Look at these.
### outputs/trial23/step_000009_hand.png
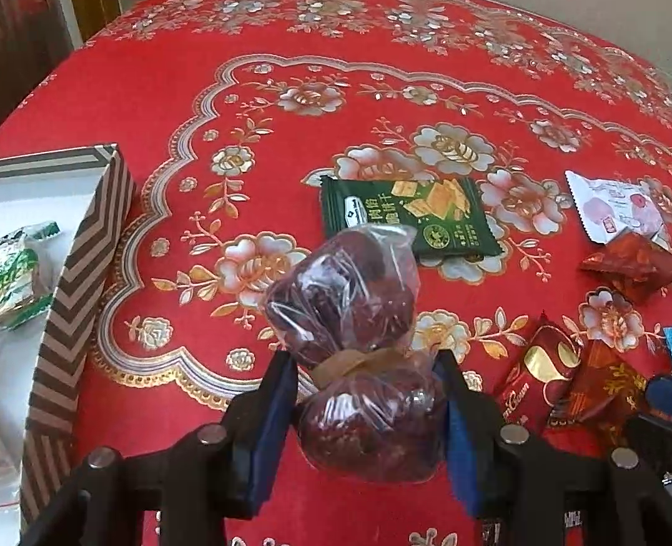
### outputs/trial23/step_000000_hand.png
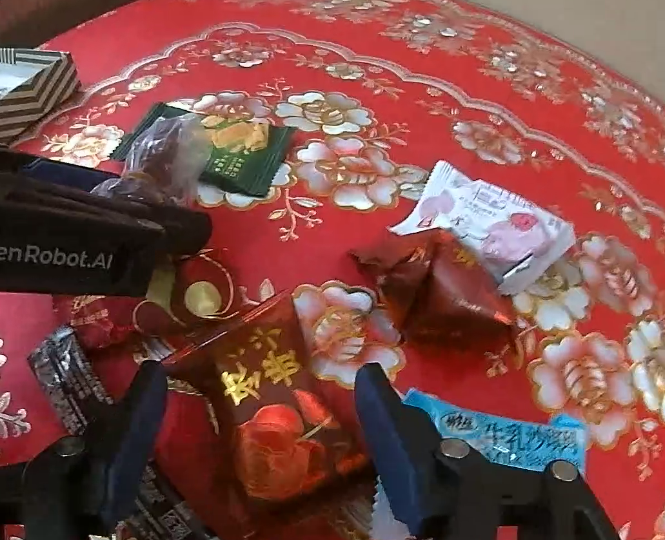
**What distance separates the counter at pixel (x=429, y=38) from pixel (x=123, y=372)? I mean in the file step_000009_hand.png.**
The actual distance between the counter at pixel (x=429, y=38) and pixel (x=123, y=372) is close to 38.9 cm.

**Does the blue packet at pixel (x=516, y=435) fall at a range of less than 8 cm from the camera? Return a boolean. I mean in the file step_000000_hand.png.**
false

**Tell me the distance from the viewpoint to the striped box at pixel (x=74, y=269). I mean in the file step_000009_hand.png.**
The distance from the camera to the striped box at pixel (x=74, y=269) is 14.0 cm.

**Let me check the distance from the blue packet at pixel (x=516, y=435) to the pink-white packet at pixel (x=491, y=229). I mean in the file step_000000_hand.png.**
The blue packet at pixel (x=516, y=435) and the pink-white packet at pixel (x=491, y=229) are 8.6 cm apart.

